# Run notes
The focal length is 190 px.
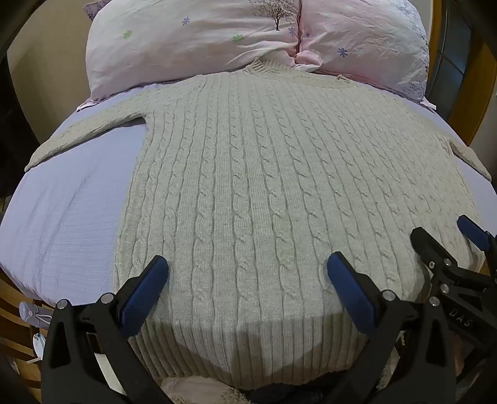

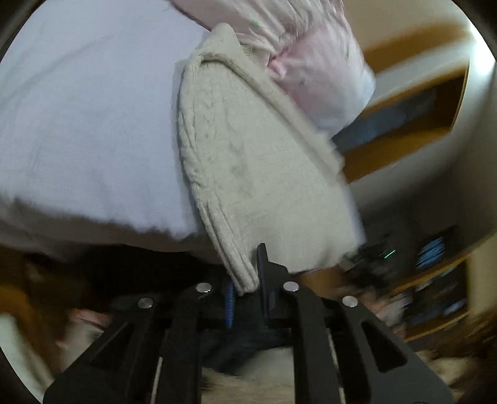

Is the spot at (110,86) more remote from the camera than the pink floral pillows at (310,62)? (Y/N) N
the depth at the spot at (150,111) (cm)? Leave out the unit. 9.4
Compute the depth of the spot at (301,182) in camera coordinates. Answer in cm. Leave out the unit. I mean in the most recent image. 24.0
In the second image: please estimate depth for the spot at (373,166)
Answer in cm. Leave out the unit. 157.5
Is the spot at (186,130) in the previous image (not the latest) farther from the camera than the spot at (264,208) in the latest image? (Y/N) Y
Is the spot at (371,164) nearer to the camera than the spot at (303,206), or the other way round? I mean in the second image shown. spot at (303,206)
